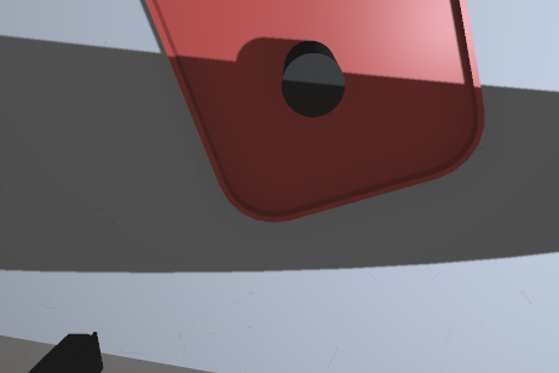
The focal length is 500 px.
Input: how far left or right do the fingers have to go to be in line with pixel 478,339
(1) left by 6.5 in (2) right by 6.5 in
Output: 2
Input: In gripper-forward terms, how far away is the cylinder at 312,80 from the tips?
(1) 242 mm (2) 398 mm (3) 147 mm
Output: 1
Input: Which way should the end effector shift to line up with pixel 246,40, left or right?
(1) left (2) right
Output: 1
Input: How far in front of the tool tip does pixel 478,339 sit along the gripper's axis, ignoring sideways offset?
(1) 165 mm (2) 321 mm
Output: 2
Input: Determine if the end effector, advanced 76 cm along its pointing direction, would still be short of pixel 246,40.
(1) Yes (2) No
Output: 2
